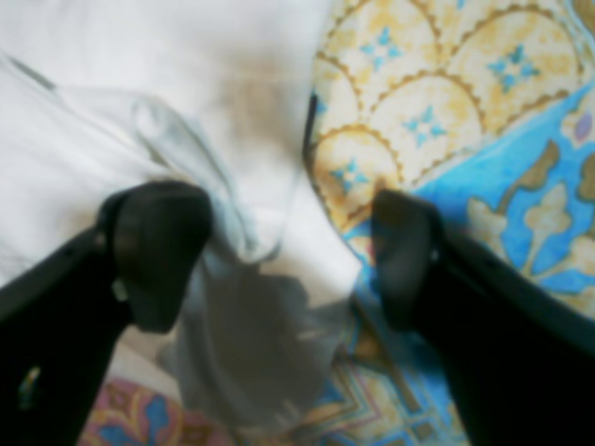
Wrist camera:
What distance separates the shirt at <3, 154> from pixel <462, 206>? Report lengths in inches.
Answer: About 6 inches.
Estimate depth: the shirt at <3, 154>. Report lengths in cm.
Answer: About 11 centimetres.
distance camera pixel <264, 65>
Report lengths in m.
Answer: About 0.11 metres.
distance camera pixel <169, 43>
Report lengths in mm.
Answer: About 115 millimetres.
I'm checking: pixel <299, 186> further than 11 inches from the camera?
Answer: Nope.
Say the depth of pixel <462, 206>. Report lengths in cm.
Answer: About 11 centimetres.
